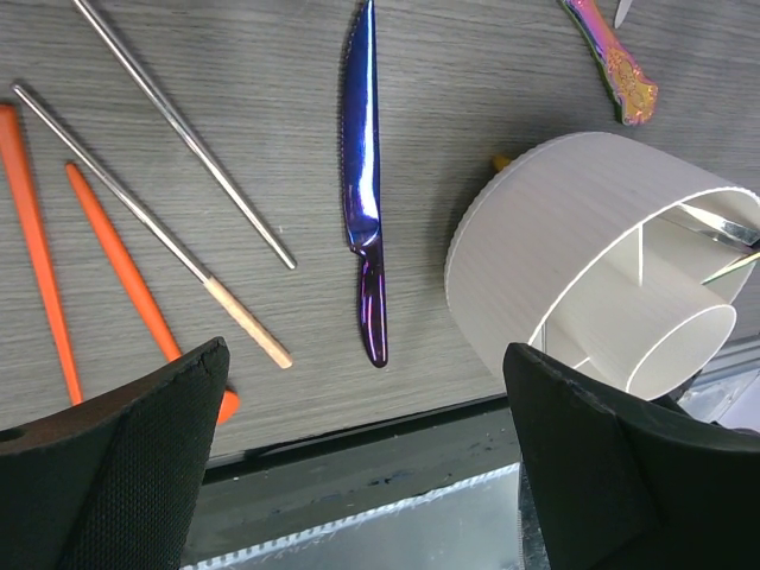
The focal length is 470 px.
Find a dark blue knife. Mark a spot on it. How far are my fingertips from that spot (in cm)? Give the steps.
Where the fingertips would meet: pixel (370, 344), depth ≈ 14.9 cm
Dark blue knife: pixel (360, 65), depth ≈ 19.4 cm
Forward = object depth - fingertip depth = 19.4 - 14.9 = 4.5 cm
Right of the fingertips ≈ -0.5 cm
Down from the fingertips ≈ -11.1 cm
Total distance = sqrt(forward^2 + right^2 + down^2) = sqrt(4.5^2 + (-0.5)^2 + (-11.1)^2) = 12.0 cm
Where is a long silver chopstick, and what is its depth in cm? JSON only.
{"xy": [125, 58], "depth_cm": 16.2}
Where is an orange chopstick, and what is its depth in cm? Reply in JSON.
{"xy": [12, 139], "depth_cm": 16.1}
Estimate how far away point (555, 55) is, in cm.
23.2
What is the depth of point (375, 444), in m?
0.386
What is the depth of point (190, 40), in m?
0.168
